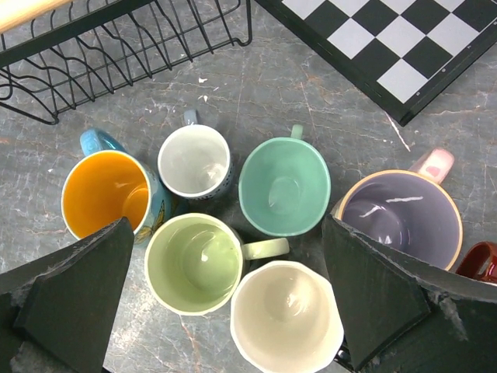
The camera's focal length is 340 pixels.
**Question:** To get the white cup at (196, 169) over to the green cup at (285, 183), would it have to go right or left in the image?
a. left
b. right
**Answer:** b.

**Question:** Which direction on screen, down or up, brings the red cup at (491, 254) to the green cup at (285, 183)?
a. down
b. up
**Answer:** b.

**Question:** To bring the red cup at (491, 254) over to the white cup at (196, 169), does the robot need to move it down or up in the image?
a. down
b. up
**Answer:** b.

